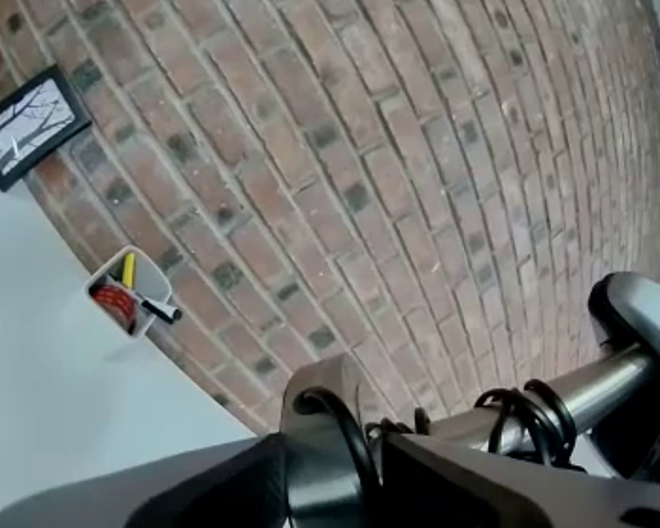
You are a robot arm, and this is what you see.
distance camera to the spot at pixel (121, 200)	14.0 inches
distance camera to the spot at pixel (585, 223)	23.8 inches
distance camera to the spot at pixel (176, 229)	15.3 inches
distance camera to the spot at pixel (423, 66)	15.9 inches
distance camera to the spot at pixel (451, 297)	21.8 inches
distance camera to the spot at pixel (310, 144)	15.8 inches
